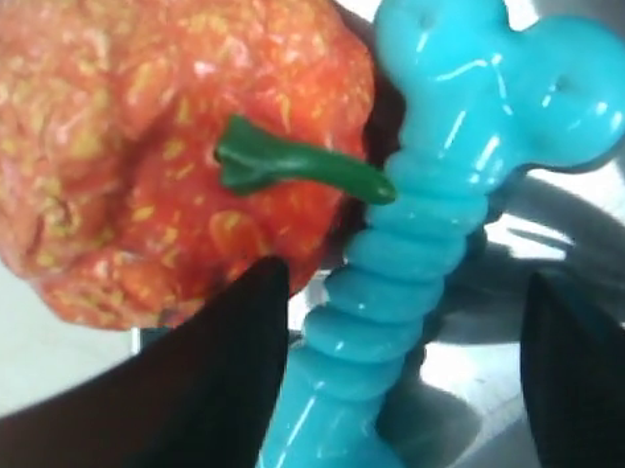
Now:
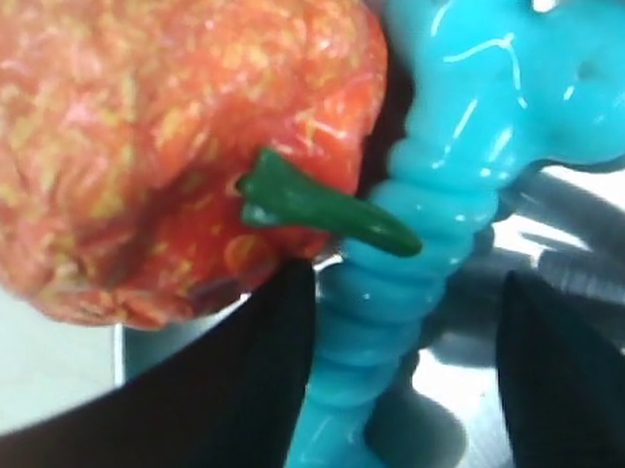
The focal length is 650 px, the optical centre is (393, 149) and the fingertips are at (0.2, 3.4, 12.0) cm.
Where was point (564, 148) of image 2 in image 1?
[546, 152]
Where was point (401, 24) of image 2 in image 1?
[390, 48]
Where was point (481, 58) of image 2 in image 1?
[467, 76]
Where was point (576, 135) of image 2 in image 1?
[556, 140]
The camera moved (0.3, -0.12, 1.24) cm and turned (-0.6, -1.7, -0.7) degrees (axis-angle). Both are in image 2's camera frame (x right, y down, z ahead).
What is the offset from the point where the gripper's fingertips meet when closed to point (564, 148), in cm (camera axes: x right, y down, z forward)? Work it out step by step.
In image 1: (546, 152)
Lens distortion: small
Corrected for the turn = (546, 152) rotated by (0.6, 1.7, 0.7) degrees = (566, 147)
Shift in x = 566 - 564 = 2 px, too small to triangulate
Depth by eye ~ 11.5 cm
Right of the camera = (x - centre x) * depth / focal length = (564 - 393) * 11.5 / 650 = 3.0 cm
Down from the camera = (y - centre y) * depth / focal length = (148 - 149) * 11.5 / 650 = 0.0 cm
Offset = (right, down, depth) - fingertips = (3.0, 0.0, 11.5) - (0.2, 3.4, 12.0) = (2.8, -3.4, -0.5) cm
Between the fingers? no
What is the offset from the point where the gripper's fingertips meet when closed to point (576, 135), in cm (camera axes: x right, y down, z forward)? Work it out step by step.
In image 1: (556, 140)
Lens distortion: small
Corrected for the turn = (556, 140) rotated by (0.6, 1.7, 0.7) degrees = (577, 135)
Shift in x = 577 - 576 = 1 px, too small to triangulate
Depth by eye ~ 11.2 cm
Right of the camera = (x - centre x) * depth / focal length = (576 - 393) * 11.2 / 650 = 3.2 cm
Down from the camera = (y - centre y) * depth / focal length = (135 - 149) * 11.2 / 650 = -0.2 cm
Offset = (right, down, depth) - fingertips = (3.2, -0.2, 11.2) - (0.2, 3.4, 12.0) = (3.0, -3.6, -0.8) cm
Between the fingers? no
